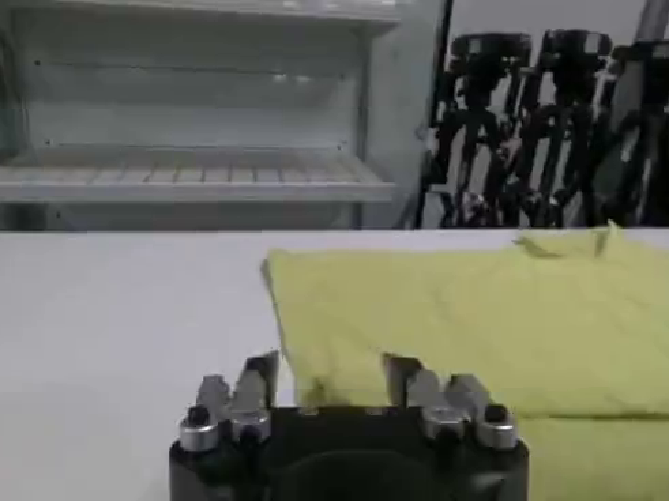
How far is it from the shirt at pixel [510, 313] over to the surface at [462, 225]? 81.3 cm
How far is it from the surface at [278, 134] over to the surface at [30, 372]? 108.4 cm
How far is it from the surface at [117, 112] over to the surface at [63, 360]? 105.6 cm
How far is it from the surface at [48, 165] over to the surface at [491, 285]? 99.4 cm
Does the shirt at pixel [510, 313] appear closer to the camera than the surface at [462, 225] in this picture? Reply YES or NO. YES
camera to the surface at [278, 134] distance pls 126.9 cm
